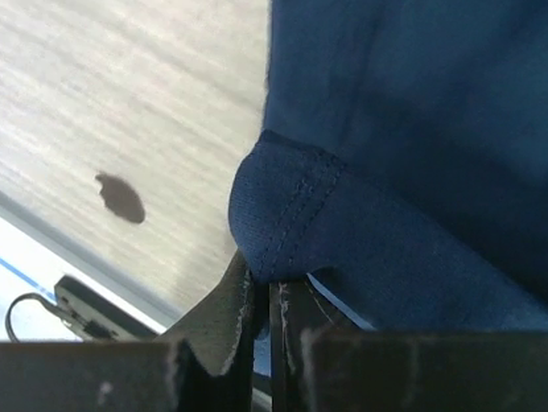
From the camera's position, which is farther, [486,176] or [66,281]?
[66,281]

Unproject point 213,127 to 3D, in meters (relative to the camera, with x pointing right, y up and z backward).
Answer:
(-0.021, 0.027, -0.176)

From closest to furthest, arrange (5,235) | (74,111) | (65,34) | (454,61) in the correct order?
(454,61)
(65,34)
(74,111)
(5,235)

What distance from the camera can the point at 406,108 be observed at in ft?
0.445

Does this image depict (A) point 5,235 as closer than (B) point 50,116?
No

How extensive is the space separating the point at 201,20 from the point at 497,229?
102mm

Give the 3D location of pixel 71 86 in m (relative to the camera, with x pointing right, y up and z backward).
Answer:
(-0.078, 0.046, -0.200)

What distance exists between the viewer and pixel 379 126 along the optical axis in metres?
0.143

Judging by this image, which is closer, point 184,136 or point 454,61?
point 454,61

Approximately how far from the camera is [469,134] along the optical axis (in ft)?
0.428

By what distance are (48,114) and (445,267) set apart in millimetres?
175

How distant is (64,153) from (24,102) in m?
0.028

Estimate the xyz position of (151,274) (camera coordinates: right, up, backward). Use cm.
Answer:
(-6.5, -3.6, -27.5)

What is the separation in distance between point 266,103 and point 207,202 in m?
0.063

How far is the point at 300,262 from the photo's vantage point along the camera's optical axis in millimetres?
133

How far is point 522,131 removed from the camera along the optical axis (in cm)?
12.2

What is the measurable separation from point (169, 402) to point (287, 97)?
0.125 meters

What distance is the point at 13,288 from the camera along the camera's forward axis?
1.334ft

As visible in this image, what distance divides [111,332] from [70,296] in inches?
1.41

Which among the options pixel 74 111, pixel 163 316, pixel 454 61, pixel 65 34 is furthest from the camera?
pixel 163 316

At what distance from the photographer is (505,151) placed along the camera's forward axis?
0.128 m

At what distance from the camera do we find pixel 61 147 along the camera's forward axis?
234 millimetres

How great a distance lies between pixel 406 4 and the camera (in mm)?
119
